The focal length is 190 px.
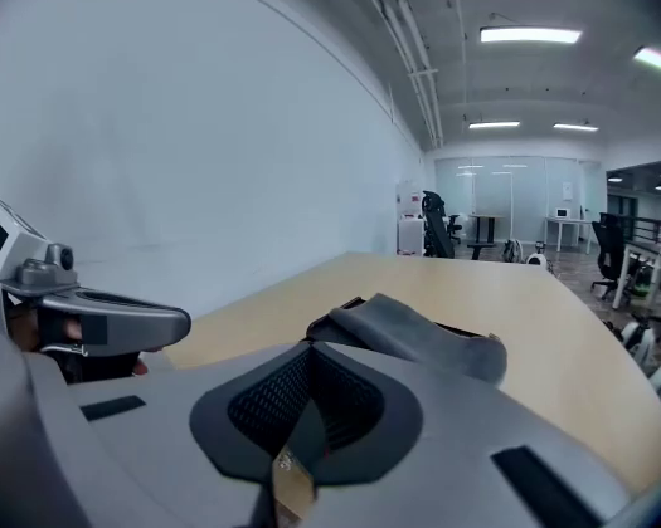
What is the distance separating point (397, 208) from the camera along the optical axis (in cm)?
202.6

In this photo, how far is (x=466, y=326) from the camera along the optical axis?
364 mm

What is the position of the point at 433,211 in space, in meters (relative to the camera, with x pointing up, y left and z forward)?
(0.393, -0.810, 1.356)

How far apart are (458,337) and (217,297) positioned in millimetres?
602

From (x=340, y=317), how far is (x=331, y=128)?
41.97 inches

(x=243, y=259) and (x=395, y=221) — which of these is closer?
(x=243, y=259)

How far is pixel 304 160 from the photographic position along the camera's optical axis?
0.784 meters

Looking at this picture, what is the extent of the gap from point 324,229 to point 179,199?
0.672m

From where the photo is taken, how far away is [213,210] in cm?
48.8

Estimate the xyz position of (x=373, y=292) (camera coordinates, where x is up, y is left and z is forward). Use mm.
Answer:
(-89, -134, 591)

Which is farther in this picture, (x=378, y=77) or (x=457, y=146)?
(x=457, y=146)

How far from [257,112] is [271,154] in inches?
6.69

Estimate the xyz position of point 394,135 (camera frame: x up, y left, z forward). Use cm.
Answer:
(153.2, -79.7, 193.4)

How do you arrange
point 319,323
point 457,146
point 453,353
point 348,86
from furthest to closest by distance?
point 457,146 → point 348,86 → point 319,323 → point 453,353

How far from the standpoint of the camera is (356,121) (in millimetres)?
1168

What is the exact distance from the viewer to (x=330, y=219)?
3.282ft

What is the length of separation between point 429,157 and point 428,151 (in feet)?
0.508

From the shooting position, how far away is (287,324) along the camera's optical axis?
448mm

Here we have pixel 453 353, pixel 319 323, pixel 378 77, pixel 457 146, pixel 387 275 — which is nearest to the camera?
pixel 453 353

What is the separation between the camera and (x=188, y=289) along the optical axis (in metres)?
0.451

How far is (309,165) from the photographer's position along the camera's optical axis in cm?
81.7

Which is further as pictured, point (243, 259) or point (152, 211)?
point (243, 259)

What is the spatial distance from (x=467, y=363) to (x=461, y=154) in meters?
4.911
